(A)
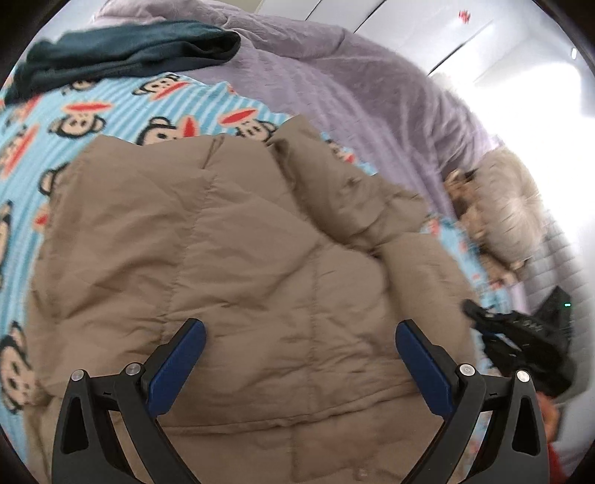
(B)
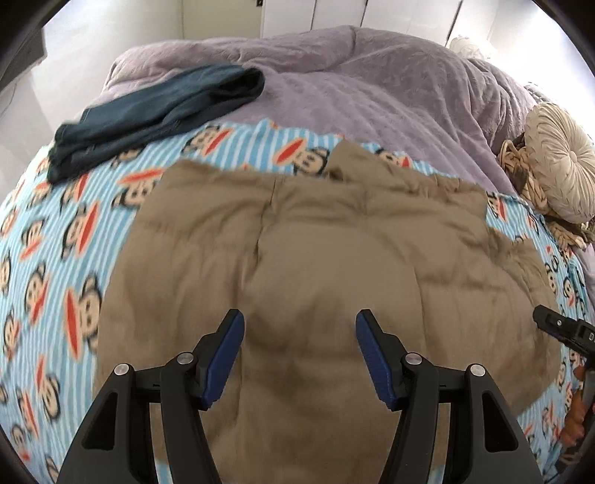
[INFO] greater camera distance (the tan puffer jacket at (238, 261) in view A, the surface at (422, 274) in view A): The surface at (422, 274) in view A.
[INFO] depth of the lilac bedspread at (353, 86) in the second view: 486 mm.
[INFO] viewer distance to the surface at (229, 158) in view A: 168 mm.
